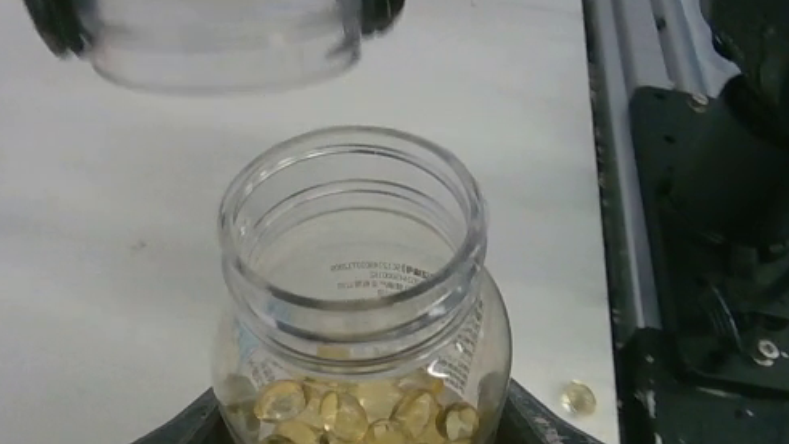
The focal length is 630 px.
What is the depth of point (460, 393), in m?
0.099
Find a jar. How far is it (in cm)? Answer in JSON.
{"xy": [362, 367], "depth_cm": 8.6}
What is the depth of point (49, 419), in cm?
22.0
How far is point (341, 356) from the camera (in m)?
0.084
